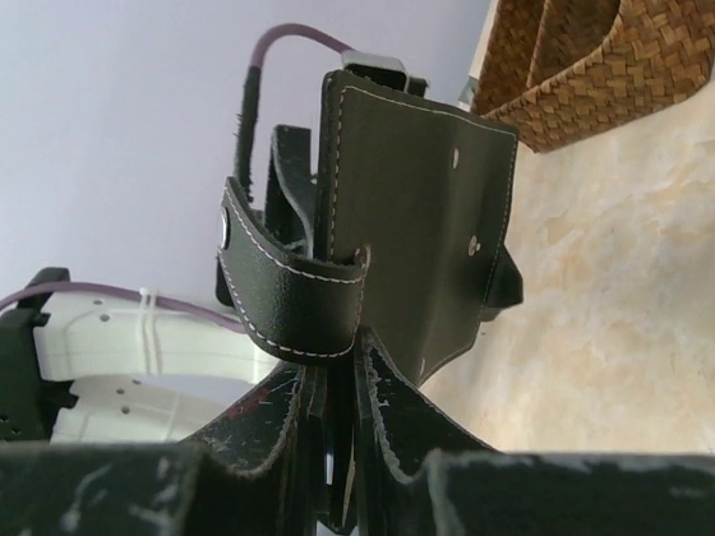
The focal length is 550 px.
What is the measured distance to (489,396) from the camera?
495mm

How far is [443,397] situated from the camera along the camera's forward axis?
1.878 ft

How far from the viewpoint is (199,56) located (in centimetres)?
72.7

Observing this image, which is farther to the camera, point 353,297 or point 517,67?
point 517,67

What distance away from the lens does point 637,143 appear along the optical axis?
0.403 meters

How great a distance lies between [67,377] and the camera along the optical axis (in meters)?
0.403

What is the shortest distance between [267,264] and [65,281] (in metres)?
0.388

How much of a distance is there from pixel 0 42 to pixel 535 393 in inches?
28.87

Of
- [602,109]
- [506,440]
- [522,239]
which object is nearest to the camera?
[602,109]

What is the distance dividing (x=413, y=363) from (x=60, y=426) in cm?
35.5

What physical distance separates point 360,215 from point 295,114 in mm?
667

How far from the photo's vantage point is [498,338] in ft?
1.660

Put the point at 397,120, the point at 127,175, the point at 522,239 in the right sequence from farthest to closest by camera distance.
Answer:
the point at 127,175 → the point at 522,239 → the point at 397,120

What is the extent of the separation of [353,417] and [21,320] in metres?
0.345

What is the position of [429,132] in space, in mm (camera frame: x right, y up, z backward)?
(21, 39, -157)

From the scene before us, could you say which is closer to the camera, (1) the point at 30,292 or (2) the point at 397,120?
(2) the point at 397,120

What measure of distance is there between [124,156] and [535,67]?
21.04 inches

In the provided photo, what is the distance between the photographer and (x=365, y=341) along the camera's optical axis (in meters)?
0.125

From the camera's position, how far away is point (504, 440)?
1.492 feet

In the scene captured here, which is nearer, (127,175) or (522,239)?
(522,239)

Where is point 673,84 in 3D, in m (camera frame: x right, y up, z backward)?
(0.208, 0.121, -0.360)

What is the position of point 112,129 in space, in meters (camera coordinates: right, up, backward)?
(-0.319, 0.181, -0.713)

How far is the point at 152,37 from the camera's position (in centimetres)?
71.0
